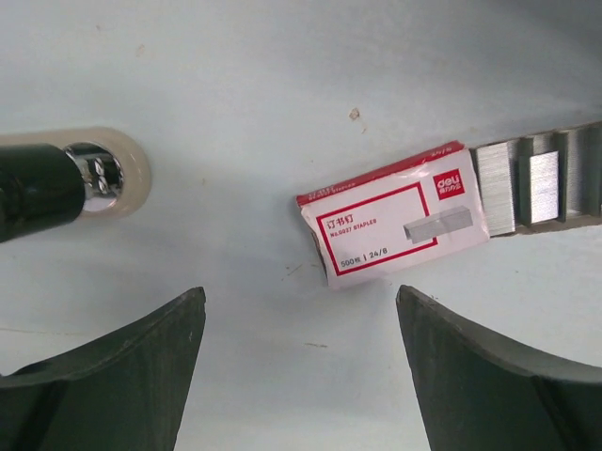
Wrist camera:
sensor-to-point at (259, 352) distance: 17.7 cm
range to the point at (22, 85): 14.3 cm
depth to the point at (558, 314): 16.7 cm
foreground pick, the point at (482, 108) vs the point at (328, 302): the point at (482, 108)
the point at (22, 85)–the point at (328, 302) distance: 15.6 cm
